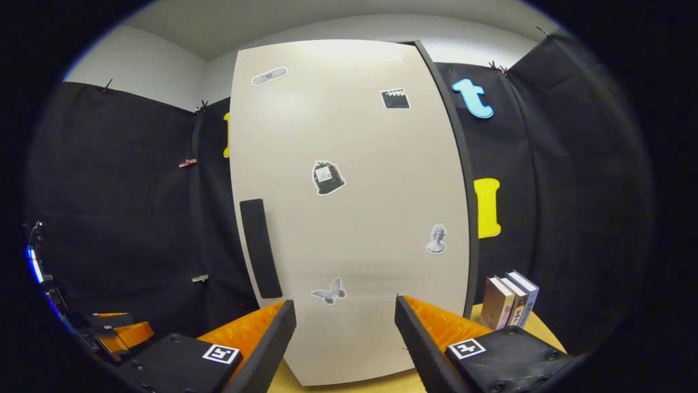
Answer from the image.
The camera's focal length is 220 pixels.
Query: Under 30 in from the camera, the cabinet door at (x=350, y=213)?
Result: yes
Query: What's the depth to the point at (x=315, y=85) in inches?
Result: 13.0 in
Query: Measure how much further back the point at (x=328, y=259) is relative to the point at (x=266, y=362). Report lengths in inches.
Result: 9.9 in
Query: is the point at (x=494, y=317) behind the point at (x=318, y=182) depth-wise
Result: yes
